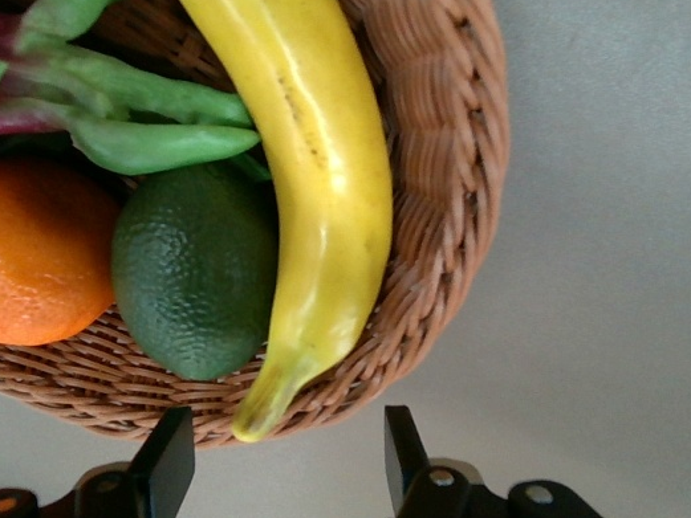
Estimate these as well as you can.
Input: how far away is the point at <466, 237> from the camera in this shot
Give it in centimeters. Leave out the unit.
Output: 15.6
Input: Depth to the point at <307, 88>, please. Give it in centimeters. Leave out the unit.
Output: 15.1
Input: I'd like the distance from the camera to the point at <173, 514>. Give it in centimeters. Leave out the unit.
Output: 13.7
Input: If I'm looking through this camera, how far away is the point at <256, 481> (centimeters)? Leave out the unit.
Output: 31.6
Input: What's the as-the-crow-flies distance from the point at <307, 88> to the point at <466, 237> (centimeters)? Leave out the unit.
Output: 6.6
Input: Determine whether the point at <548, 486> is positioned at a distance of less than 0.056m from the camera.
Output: no
